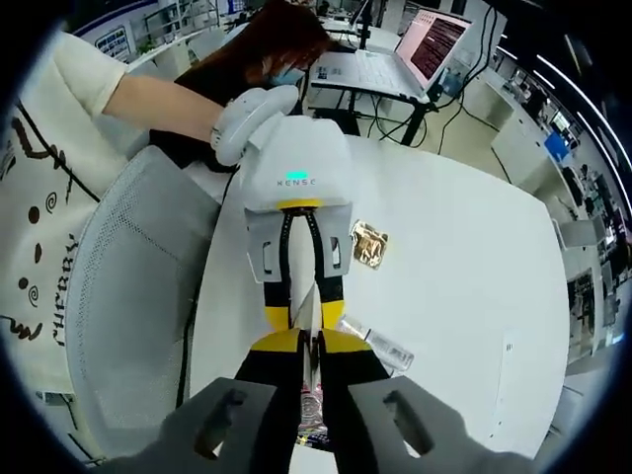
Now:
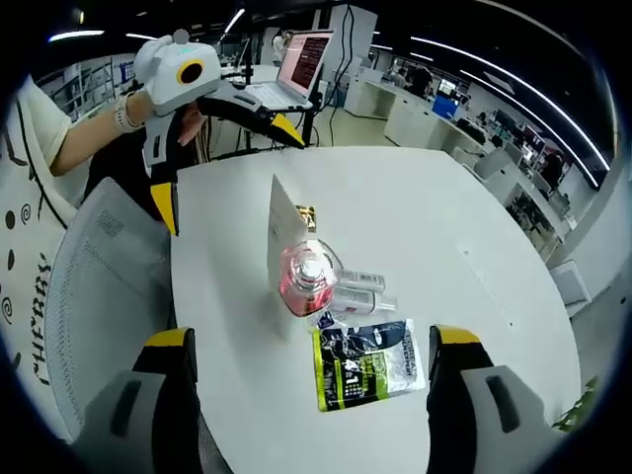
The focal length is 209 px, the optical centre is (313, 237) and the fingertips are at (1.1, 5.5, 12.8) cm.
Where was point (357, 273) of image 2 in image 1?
[392, 343]
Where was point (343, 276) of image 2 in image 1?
[375, 341]
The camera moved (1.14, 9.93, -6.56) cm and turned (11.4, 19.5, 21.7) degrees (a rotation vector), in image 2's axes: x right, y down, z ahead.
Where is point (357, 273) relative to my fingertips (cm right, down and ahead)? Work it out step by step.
Match in image 1: (392, 343)
Lens distortion: too large to triangulate
Depth by eye ≈ 30.2 cm
Right of the camera ≈ 6.6 cm
Down from the camera ≈ 5.4 cm
Offset = (right, down, depth) - fingertips = (6.6, 5.4, 30.2) - (1.1, 5.5, 12.8) = (5.5, -0.1, 17.4) cm
Would the fingertips close on that exact spot? no
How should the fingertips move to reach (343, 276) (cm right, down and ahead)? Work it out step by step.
Match in image 1: (375, 341)
Lens distortion: too large to triangulate
Depth by eye ≈ 29.4 cm
Right of the camera = (x - centre x) · depth / focal length = (343 - 313) · 29.4 / 209 = 4.2 cm
Down from the camera = (y - centre y) · depth / focal length = (276 - 237) · 29.4 / 209 = 5.5 cm
Offset = (right, down, depth) - fingertips = (4.2, 5.5, 29.4) - (1.1, 5.5, 12.8) = (3.1, 0.0, 16.6) cm
Would the fingertips close on that exact spot? no
